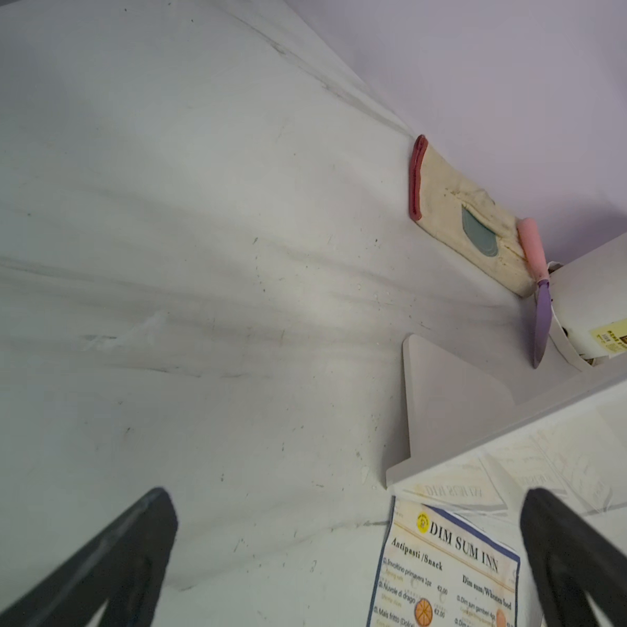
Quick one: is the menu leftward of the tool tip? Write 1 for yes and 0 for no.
0
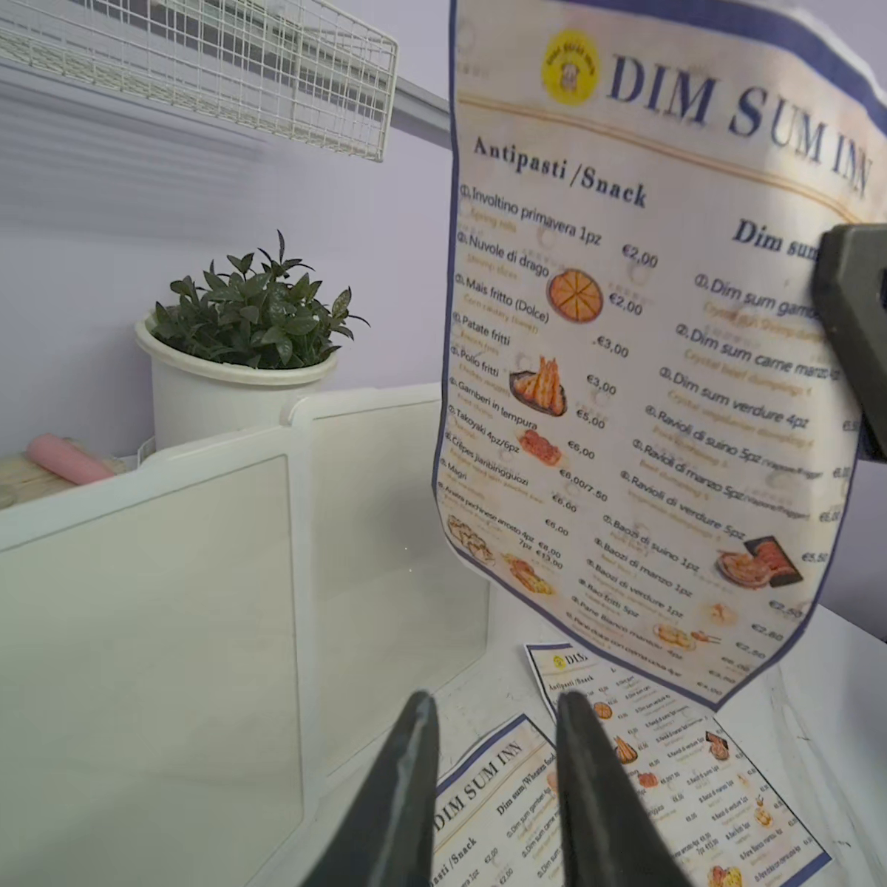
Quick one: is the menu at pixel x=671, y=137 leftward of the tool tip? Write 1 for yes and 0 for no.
0
